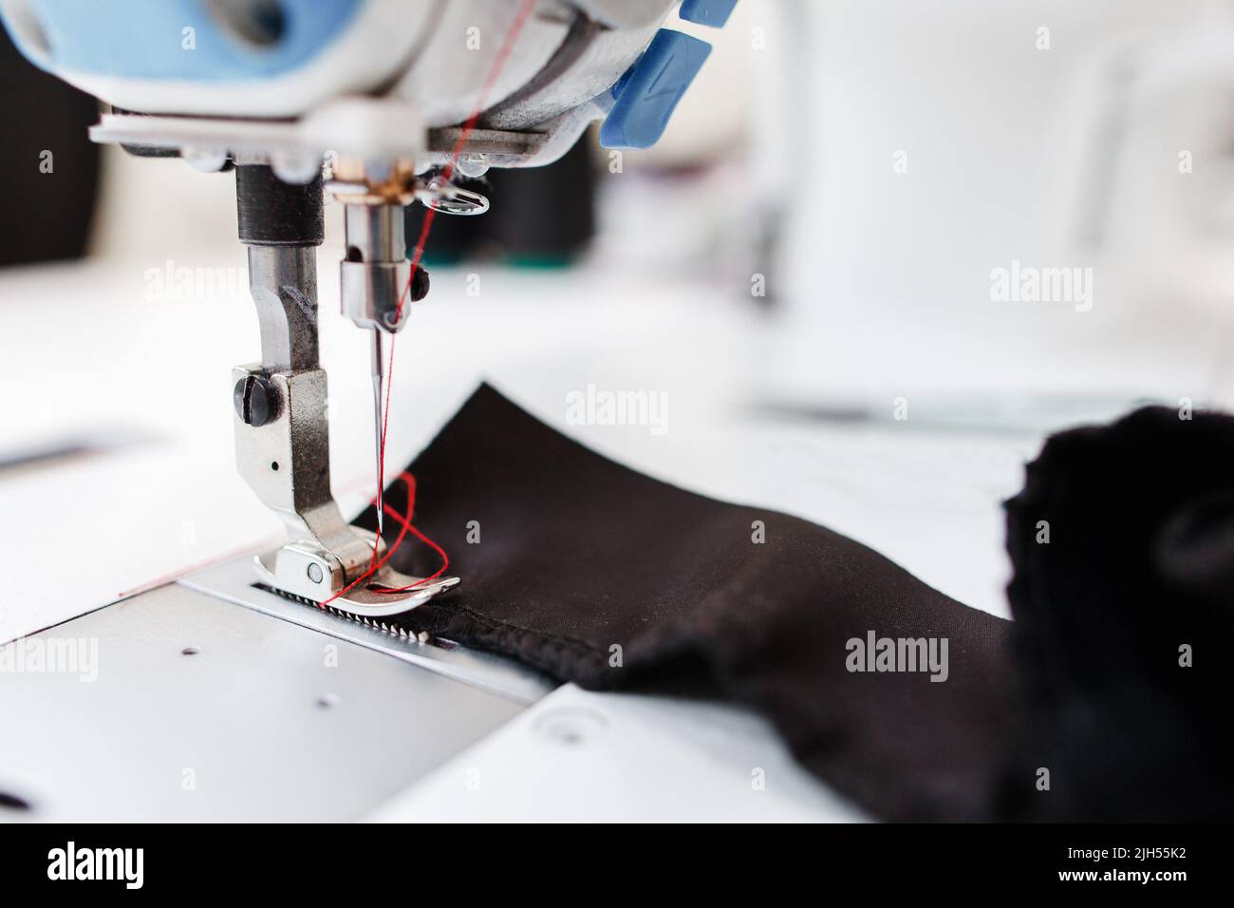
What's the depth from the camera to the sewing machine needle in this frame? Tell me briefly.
That's 18.4 centimetres.
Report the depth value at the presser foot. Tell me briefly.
Looks like 18.5 centimetres.
